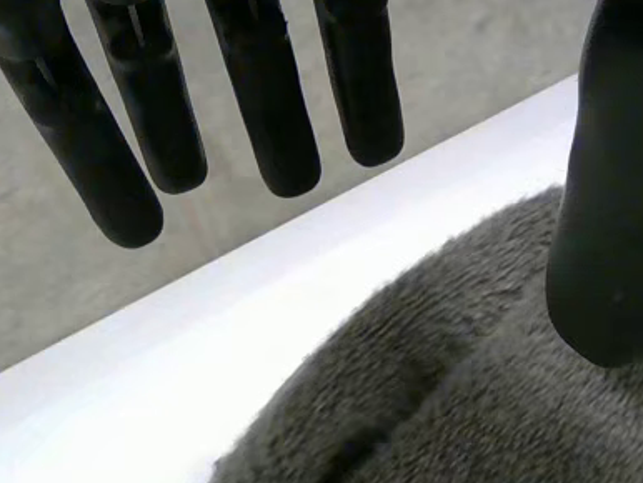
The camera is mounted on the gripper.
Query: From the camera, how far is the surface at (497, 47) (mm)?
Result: 817
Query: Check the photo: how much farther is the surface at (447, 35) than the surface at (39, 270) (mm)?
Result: 163
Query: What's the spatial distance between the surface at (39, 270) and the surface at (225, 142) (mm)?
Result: 220
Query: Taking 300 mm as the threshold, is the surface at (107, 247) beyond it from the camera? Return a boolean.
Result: true
